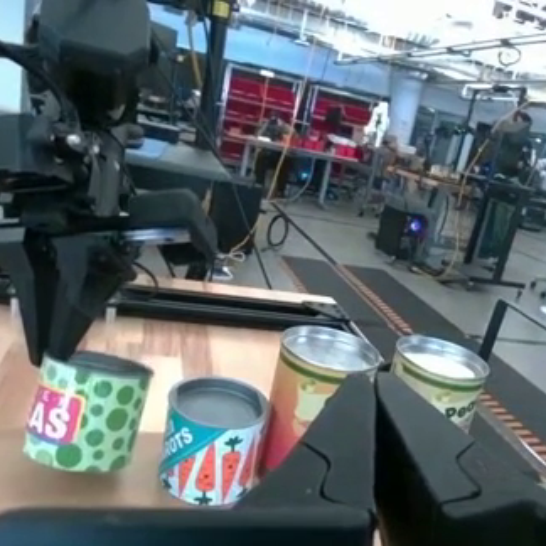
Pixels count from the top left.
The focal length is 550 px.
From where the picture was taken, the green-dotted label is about 31.1 centimetres away.
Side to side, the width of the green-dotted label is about 5.9 centimetres.
